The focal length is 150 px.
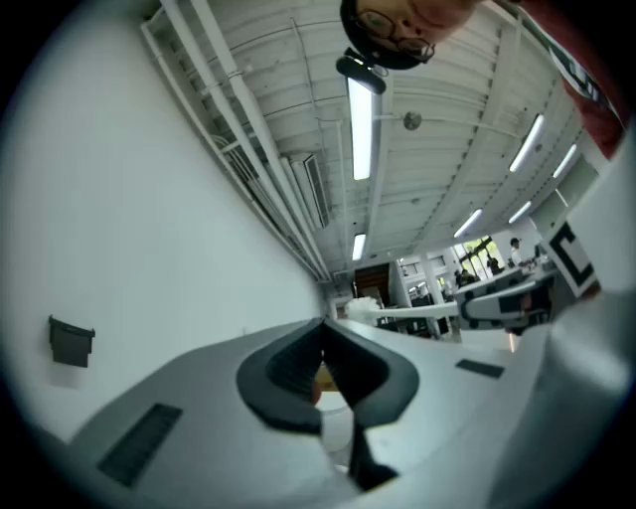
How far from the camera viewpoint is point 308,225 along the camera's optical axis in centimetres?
238.7

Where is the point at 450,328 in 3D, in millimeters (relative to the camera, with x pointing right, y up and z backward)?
(3233, -1890, -2752)

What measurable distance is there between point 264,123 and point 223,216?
95.0 cm

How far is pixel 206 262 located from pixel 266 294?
35.30 inches

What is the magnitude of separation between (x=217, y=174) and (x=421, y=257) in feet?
16.807

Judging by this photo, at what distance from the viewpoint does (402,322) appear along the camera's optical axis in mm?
3535

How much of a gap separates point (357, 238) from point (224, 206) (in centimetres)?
226.7

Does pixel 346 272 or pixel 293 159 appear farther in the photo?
pixel 346 272

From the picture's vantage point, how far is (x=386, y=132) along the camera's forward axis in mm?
1266

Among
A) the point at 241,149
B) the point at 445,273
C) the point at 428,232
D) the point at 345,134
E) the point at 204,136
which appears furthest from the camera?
the point at 445,273

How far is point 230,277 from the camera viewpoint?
1132 millimetres

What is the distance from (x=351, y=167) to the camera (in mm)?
1838

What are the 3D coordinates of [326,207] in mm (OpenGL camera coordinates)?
(105, 692, -2242)

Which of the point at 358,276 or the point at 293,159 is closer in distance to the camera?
the point at 293,159

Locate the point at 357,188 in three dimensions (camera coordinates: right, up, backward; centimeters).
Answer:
(58.4, 99.3, -218.5)

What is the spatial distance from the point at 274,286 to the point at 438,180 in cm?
320.6

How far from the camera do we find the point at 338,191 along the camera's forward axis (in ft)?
7.159

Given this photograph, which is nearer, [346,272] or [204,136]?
[204,136]

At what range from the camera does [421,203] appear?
2.580 meters

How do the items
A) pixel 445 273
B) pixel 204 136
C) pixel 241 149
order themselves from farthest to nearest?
pixel 445 273 > pixel 241 149 > pixel 204 136

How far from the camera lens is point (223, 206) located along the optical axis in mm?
1212

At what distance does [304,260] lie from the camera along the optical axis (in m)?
3.499

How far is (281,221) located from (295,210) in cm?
37.1
